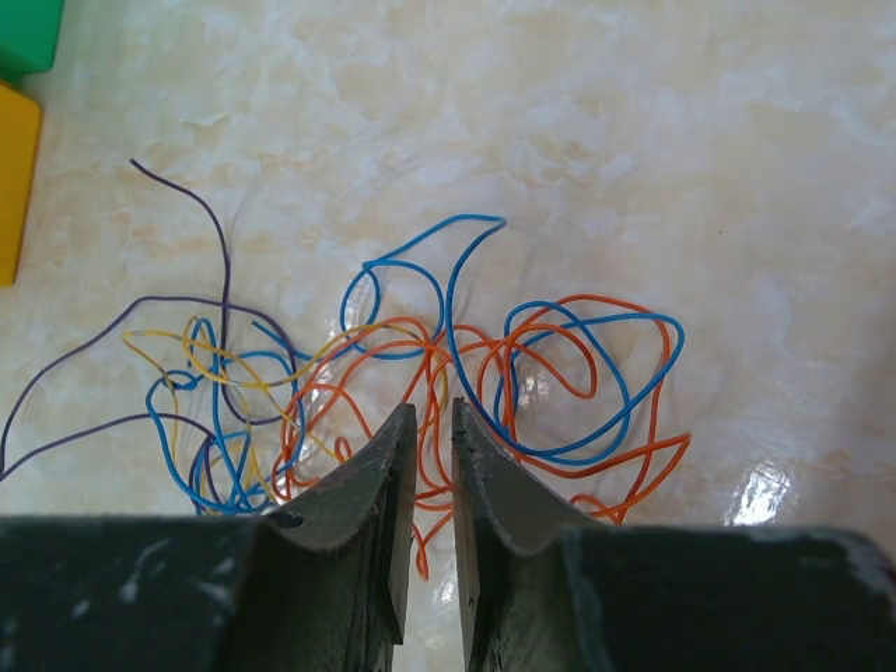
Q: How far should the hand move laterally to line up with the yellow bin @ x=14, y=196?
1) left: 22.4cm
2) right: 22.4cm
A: 1
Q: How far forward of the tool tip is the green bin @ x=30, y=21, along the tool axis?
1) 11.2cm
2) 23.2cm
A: 2
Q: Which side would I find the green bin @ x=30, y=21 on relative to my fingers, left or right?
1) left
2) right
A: 1
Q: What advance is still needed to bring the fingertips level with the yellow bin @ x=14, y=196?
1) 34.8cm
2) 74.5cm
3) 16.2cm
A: 3
